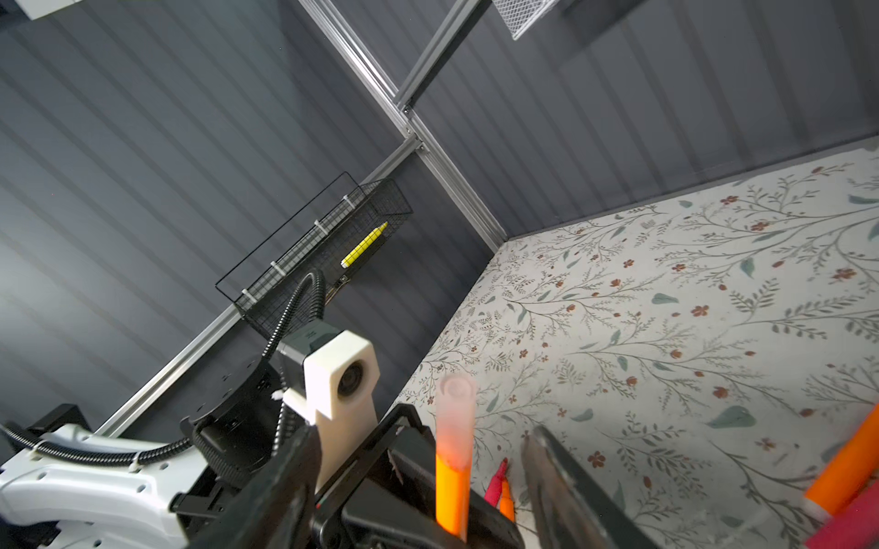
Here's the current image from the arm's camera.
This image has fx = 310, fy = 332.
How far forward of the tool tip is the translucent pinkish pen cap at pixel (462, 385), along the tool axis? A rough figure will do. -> 1 in
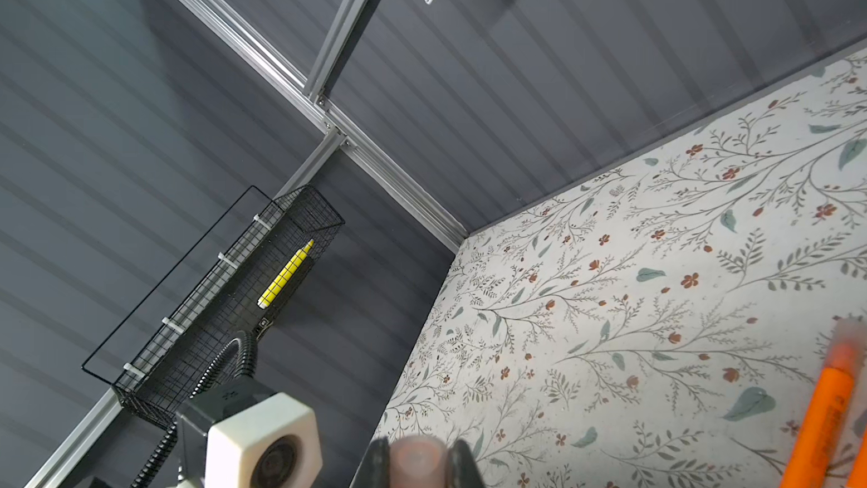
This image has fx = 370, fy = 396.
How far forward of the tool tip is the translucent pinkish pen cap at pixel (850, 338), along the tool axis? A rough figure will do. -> 5 in
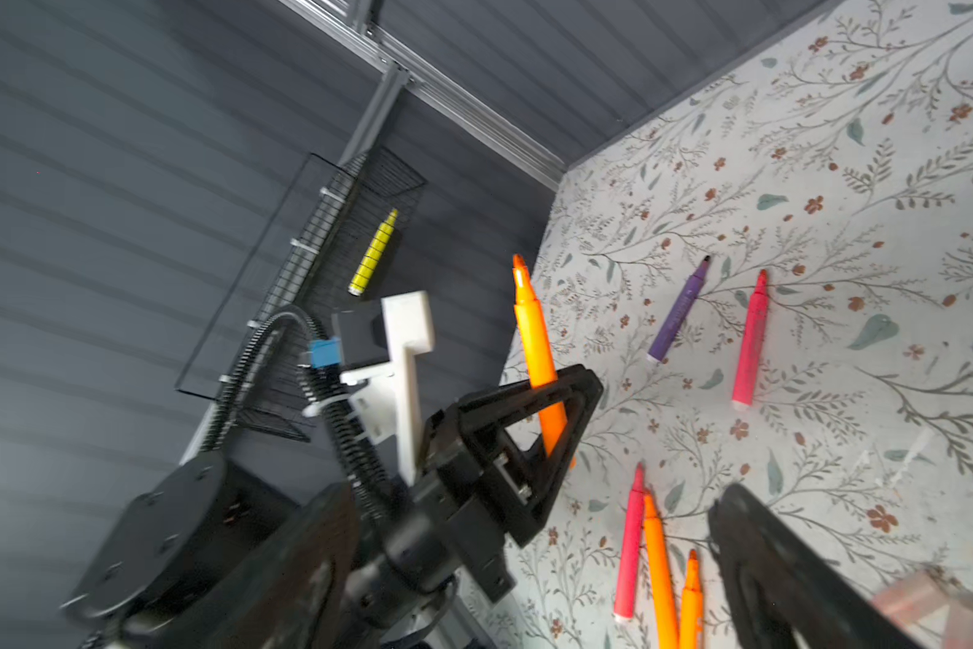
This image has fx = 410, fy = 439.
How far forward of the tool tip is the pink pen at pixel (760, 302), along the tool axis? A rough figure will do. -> 10 in
